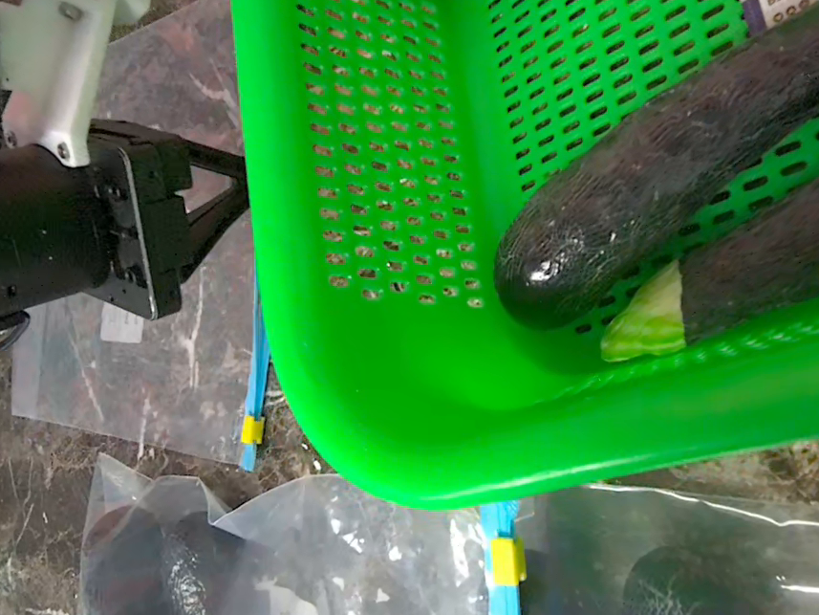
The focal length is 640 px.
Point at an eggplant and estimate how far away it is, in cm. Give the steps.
Pixel: (614, 207)
Edges: (701, 72), (765, 152)
Span in pixels = sqrt((765 - 701)**2 + (152 - 72)**2) = 102 px
Physical span ~ 2.9 cm
Depth = focal length * physical span / span in pixels = 640 * 2.9 / 102 = 18.2 cm
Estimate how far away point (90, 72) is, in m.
0.228
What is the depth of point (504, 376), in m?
0.223
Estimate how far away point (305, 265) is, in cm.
20.2
